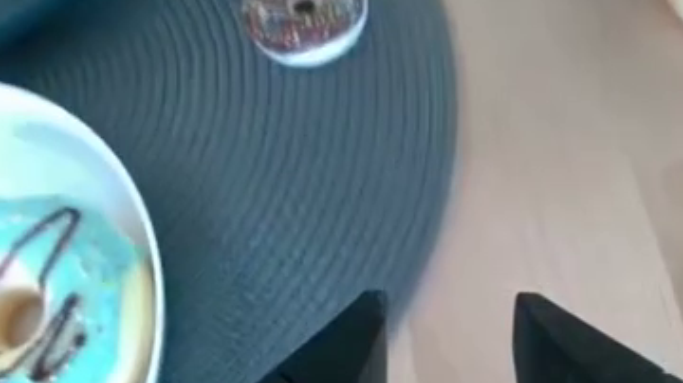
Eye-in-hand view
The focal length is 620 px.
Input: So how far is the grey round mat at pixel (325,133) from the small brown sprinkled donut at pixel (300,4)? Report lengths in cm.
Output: 5.4 centimetres
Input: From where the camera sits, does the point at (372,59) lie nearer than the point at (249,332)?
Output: no
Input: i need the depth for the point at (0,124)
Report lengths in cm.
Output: 24.5 centimetres
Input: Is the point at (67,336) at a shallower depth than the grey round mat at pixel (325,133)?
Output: yes
